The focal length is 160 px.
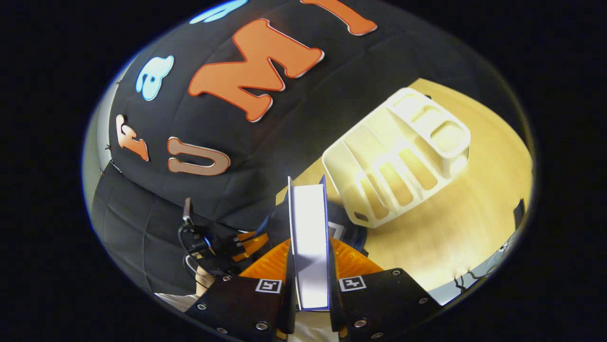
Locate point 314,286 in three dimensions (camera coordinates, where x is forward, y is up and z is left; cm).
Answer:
(11.2, -12.5, -1.0)

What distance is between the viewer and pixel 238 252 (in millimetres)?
288

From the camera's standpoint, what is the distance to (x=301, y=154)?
0.688 metres

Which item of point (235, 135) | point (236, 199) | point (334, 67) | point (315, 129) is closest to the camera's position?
point (334, 67)

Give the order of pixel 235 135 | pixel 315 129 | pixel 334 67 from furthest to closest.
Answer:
pixel 315 129, pixel 235 135, pixel 334 67

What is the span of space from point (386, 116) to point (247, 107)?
0.420 meters

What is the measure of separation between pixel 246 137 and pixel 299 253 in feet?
1.664

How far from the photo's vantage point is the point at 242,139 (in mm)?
521

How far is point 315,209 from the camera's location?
0.139 metres

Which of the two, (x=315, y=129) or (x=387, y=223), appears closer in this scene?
(x=387, y=223)

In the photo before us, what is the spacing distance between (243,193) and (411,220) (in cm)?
79.8

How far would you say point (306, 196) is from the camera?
0.143m

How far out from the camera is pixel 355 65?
1.211 ft

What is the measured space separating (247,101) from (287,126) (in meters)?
0.183

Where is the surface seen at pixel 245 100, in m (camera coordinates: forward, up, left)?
(0.399, 0.263, 0.183)

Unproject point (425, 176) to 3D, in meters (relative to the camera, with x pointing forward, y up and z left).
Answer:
(0.334, -0.005, -0.346)

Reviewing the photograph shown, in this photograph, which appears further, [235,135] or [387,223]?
[235,135]

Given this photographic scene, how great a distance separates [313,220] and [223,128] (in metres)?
0.491

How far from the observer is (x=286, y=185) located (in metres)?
0.864

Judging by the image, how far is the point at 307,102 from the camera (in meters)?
0.467

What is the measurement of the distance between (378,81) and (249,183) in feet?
2.662

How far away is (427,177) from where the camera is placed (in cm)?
32.6

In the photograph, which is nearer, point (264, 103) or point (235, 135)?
point (264, 103)
